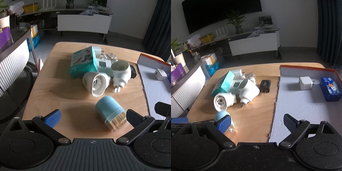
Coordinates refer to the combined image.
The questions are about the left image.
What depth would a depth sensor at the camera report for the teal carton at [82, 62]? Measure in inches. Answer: Roughly 9.5 inches
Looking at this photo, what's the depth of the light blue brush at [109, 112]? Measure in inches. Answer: Roughly 6.7 inches
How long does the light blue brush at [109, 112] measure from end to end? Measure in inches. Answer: Roughly 2.5 inches
